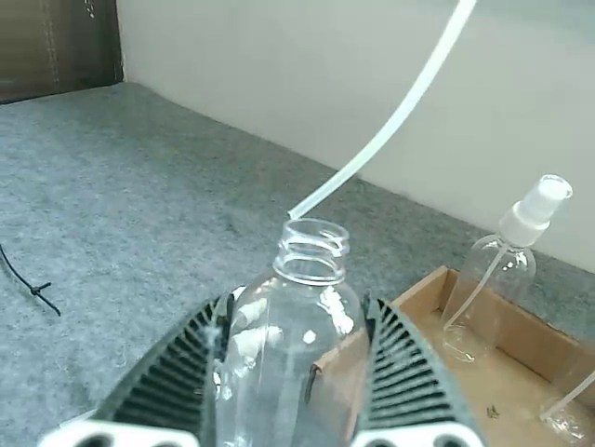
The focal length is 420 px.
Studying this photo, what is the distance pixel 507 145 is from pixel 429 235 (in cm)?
11.6

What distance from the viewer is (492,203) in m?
0.448

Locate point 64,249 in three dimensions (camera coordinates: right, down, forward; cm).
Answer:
(-20.2, 2.1, 35.0)

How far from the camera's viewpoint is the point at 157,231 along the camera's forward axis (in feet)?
1.262

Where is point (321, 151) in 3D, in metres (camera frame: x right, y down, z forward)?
(0.017, -0.095, 0.544)

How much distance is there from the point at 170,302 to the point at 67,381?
0.083 metres

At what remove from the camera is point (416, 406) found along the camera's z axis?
83mm

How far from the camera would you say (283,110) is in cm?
55.3

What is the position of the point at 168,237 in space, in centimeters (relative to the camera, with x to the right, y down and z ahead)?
(-12.6, 1.2, 38.0)

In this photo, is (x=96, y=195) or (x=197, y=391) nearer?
(x=197, y=391)

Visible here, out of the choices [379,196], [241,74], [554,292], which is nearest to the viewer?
[554,292]

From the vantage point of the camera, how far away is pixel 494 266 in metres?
0.261

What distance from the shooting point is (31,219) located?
1.239 feet

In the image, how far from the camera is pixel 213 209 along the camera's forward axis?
0.426 metres

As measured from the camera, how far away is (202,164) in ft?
1.651

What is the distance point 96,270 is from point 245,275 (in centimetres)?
11.7

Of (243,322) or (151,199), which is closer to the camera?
(243,322)

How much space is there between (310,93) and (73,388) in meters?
0.401

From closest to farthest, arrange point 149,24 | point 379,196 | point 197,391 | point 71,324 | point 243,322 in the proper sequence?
point 197,391
point 243,322
point 71,324
point 379,196
point 149,24

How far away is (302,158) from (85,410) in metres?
0.382

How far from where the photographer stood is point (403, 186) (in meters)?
0.498

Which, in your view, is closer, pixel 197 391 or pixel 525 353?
pixel 197 391

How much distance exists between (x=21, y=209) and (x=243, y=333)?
14.70 inches
